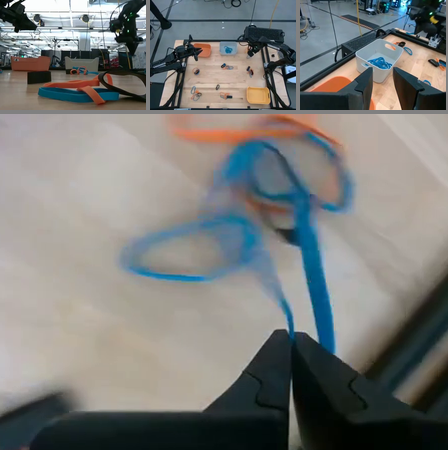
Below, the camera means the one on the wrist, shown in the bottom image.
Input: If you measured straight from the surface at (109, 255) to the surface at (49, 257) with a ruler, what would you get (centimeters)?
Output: About 3.2 cm.
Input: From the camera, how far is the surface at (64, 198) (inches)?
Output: About 7.2 in.
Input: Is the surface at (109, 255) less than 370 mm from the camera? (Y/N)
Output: Y.
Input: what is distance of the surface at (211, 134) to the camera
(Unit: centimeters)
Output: About 17.8 cm.
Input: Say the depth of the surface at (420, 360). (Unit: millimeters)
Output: About 207 mm.
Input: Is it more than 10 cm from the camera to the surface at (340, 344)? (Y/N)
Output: Y.
